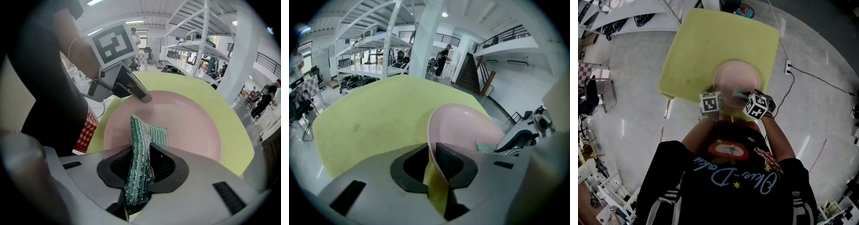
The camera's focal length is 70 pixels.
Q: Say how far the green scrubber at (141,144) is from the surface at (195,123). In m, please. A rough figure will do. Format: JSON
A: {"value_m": 0.16}
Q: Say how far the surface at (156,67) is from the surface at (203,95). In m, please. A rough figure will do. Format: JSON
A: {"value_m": 3.70}
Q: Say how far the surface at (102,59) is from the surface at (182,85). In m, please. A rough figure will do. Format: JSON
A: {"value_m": 0.38}
